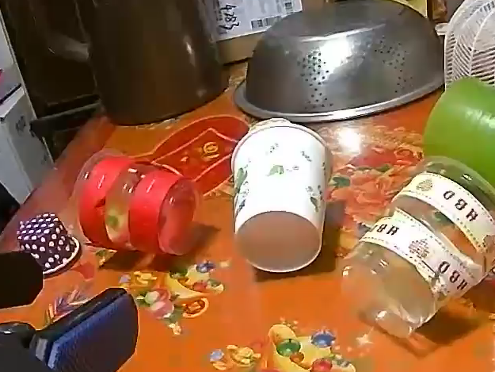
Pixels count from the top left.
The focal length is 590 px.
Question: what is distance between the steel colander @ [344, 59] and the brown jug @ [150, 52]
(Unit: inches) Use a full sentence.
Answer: In the real scene, the steel colander @ [344, 59] and the brown jug @ [150, 52] are separated by 8.9 in, point to point.

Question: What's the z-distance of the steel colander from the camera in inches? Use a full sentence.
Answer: From the viewpoint of this photo, the steel colander is 23.4 in away.

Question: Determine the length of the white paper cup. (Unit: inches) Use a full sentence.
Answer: The estimated length of the white paper cup is 4.1 in.

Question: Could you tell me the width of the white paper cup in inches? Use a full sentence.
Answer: Measured across, the white paper cup comes to 2.3 in.

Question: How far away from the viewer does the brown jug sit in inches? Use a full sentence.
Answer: The distance from the camera to the brown jug is 25.6 in.

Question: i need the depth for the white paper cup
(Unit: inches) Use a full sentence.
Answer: The camera depth at the white paper cup is 14.9 in.

